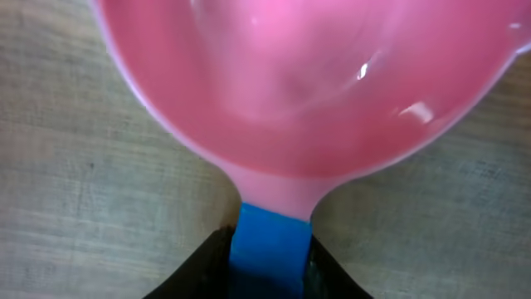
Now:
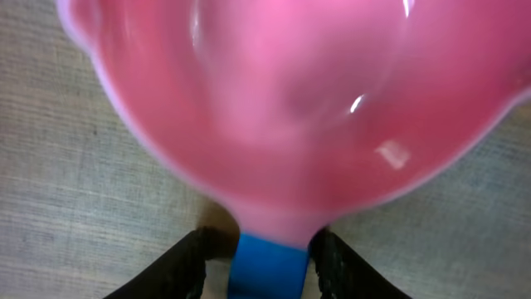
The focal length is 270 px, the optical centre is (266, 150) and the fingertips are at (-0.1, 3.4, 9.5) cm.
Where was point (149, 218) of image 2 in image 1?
[146, 244]
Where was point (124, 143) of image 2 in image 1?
[120, 174]
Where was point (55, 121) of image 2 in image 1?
[54, 156]
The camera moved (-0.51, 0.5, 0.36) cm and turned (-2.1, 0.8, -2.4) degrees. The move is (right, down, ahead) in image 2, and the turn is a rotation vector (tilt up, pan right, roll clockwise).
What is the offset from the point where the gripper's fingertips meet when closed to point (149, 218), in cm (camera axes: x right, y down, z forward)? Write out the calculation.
Match in image 1: (146, 244)
Lens distortion: small
Without the rotation = (146, 244) rotated by (2.1, -0.8, 2.4) degrees = (139, 228)
Shift in x = 139 - 149 = -10 px
Pixels from centre = 139 - 266 = -127 px
Depth = (focal length × move right - pixels from centre × move ahead) / shift = (270 × (-0.51) - (-127) × 0.36) / (-10) = (-137.7 - (-45.72)) / (-10) = -91.98 / (-10) = 9.2 cm
Right of the camera = (x - centre x) × depth / focal length = (149 - 266) × 9.2 / 270 = -4.0 cm
Down from the camera = (y - centre y) × depth / focal length = (218 - 150) × 9.2 / 270 = 2.3 cm
Offset = (right, down, depth) - fingertips = (-4.0, 2.3, 9.2) - (-0.1, 3.4, 9.5) = (-3.9, -1.1, -0.3) cm
Between the fingers? maybe
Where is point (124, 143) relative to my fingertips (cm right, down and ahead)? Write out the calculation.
Match in image 1: (120, 174)
Lens distortion: small
Without the rotation = (120, 174) rotated by (2.1, -0.8, 2.4) degrees = (115, 158)
Shift in y = 158 - 143 = 15 px
Pixels from centre = 158 - 150 = 8 px
Depth = (focal length × move down - pixels from centre × move ahead) / shift = (270 × 0.5 - 8 × 0.36) / 15 = (135 - 2.88) / 15 = 132.12 / 15 = 8.8 cm
Right of the camera = (x - centre x) × depth / focal length = (124 - 266) × 8.8 / 270 = -4.6 cm
Down from the camera = (y - centre y) × depth / focal length = (143 - 150) × 8.8 / 270 = -0.2 cm
Offset = (right, down, depth) - fingertips = (-4.6, -0.2, 8.8) - (-0.1, 3.4, 9.5) = (-4.5, -3.6, -0.7) cm
Between the fingers? no
